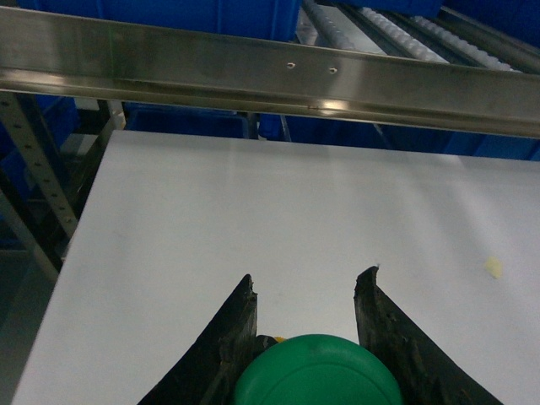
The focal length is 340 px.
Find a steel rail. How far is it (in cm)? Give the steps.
Pixel: (271, 81)
Edges: (265, 112), (273, 41)
Span in the image = √((273 - 265)² + (112 - 41)²) = 71 px
Real span ≈ 9.6 cm
Distance = focal length · real span / span in the image = 340 · 9.6 / 71 = 46.0 cm
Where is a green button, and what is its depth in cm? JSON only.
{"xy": [316, 371], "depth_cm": 6.7}
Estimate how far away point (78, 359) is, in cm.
32.6
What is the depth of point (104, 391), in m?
0.312
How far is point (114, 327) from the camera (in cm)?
34.9
